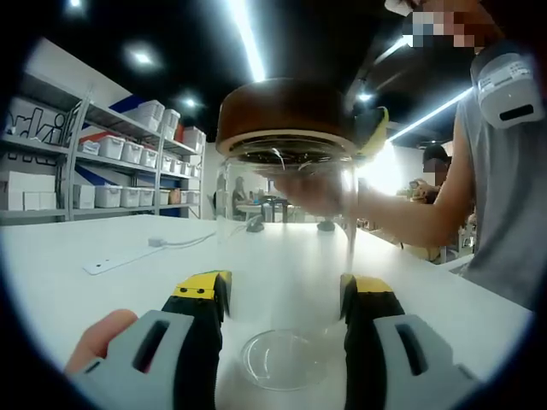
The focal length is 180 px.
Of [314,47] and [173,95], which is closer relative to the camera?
[314,47]

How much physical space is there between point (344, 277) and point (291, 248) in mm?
35

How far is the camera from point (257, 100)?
0.072 m

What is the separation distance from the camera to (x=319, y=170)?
82 millimetres

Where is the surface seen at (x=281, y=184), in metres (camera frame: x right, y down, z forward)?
(0.001, -0.007, 0.082)

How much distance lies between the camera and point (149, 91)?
2.229m

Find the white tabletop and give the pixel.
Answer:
(110, 291)

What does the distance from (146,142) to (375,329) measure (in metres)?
3.145

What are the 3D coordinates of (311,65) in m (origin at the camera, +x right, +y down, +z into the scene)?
(0.516, -2.116, 2.236)

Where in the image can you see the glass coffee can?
(285,257)

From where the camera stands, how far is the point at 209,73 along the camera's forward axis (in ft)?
7.428

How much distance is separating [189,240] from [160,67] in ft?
9.664

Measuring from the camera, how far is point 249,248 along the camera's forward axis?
0.288 ft

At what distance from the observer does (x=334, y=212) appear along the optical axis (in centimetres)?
8.5

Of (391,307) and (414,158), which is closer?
(391,307)

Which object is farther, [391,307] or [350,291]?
[350,291]

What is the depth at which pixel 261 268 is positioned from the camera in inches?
3.37

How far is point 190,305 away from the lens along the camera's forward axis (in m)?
0.067

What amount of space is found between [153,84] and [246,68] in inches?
66.62
